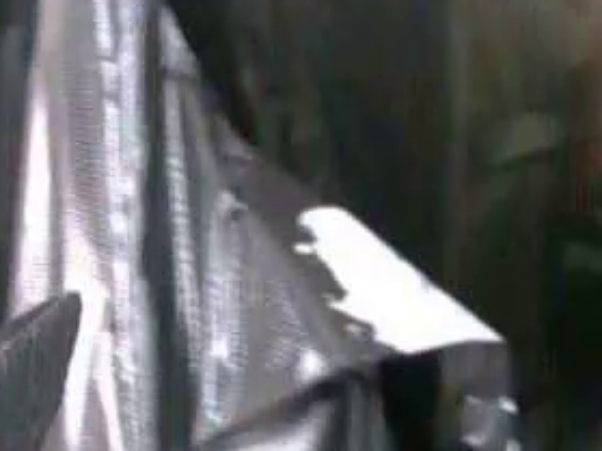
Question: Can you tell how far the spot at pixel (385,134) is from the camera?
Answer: Approximately 21.7 cm

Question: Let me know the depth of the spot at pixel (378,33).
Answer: Approximately 21.1 cm

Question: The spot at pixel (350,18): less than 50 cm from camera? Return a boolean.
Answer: True

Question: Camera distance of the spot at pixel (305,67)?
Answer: Approximately 20.9 cm

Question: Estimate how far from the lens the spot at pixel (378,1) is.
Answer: Approximately 20.9 cm

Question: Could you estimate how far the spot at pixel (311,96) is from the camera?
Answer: Approximately 21.1 cm

